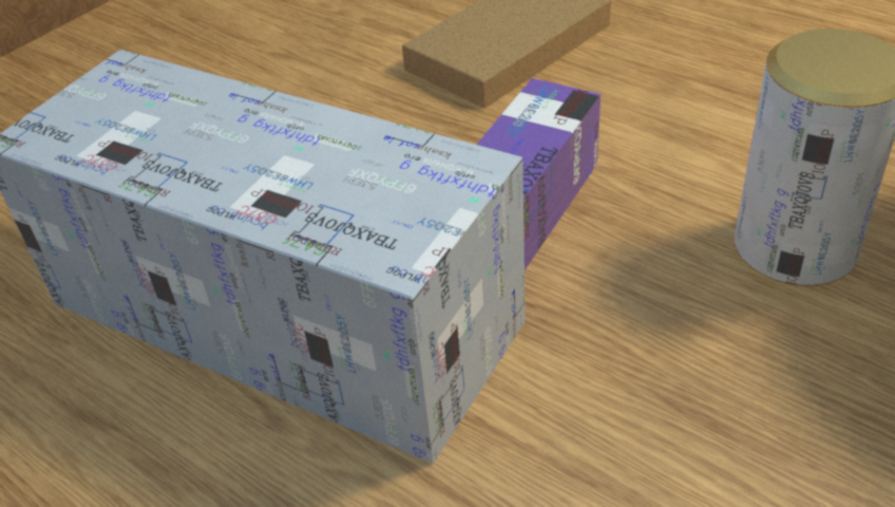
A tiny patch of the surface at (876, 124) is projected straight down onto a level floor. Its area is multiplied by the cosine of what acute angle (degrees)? 90 deg
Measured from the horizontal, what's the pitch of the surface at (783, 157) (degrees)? 90 deg
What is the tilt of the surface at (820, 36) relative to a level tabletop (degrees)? 0 deg
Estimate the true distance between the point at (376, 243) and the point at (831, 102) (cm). 22 centimetres
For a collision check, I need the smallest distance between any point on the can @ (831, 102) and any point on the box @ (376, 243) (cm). 13 centimetres
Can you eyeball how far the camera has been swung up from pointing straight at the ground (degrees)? 48 deg
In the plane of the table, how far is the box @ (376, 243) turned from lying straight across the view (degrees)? 29 deg
